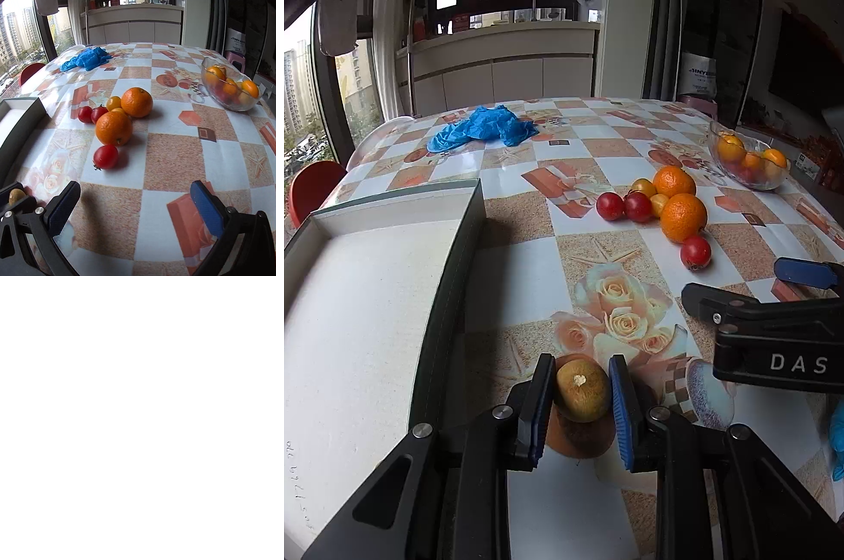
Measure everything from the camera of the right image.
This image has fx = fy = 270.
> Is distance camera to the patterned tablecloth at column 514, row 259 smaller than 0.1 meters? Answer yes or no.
No
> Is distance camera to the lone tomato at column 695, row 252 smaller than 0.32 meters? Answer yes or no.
Yes
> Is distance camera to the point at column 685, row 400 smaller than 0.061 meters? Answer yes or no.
No
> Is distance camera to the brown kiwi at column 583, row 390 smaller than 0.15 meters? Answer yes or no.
Yes
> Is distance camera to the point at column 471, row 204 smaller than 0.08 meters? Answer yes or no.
No
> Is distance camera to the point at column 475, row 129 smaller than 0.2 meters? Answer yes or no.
No
